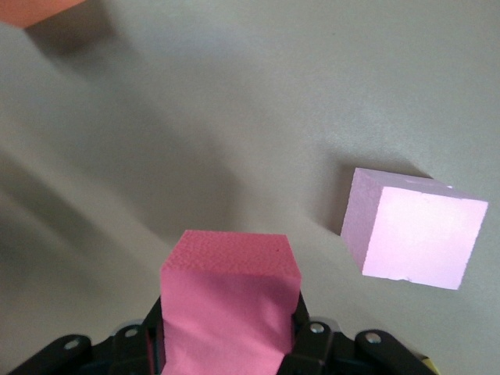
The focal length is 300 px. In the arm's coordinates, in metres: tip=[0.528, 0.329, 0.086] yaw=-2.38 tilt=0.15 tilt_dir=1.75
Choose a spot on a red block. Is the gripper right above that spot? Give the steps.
Red block: pixel (230, 301)
Spot straight below the gripper: (231, 298)
Error right in the image ~ 0.005 m
Error up in the image ~ 0.023 m
Image right, in the arm's axes = (cos(yaw), sin(yaw)) = (cos(-2.38), sin(-2.38)) = (-0.724, -0.690)
Image up, in the arm's axes = (-sin(yaw), cos(yaw)) = (0.690, -0.724)
Move = error right * image right + error up * image up = 0.005 * (-0.724, -0.690) + 0.023 * (0.690, -0.724) = (0.012, -0.020) m
Goal = tip + move = (0.528, 0.329) + (0.012, -0.020) = (0.540, 0.309) m
Distance to move = sqrt(0.012**2 + (-0.020)**2) = 0.023 m
Lined up (within 0.02 m)? 0.023 >= 0.02, so no
